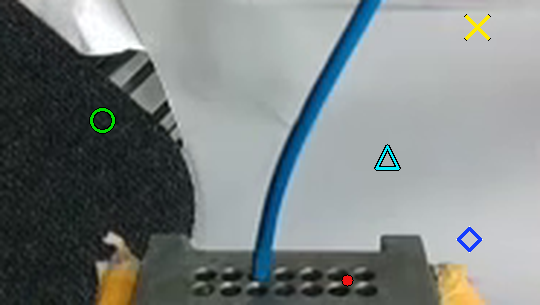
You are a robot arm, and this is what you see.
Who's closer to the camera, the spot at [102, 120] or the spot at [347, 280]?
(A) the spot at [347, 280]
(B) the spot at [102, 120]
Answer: A
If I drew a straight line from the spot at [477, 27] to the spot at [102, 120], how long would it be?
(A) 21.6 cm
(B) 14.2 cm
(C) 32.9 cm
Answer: A
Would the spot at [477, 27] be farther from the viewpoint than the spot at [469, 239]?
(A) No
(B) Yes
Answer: A
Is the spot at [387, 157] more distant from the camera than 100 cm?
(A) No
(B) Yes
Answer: A
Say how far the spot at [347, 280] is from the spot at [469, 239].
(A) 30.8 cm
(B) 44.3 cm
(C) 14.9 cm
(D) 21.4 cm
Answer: A
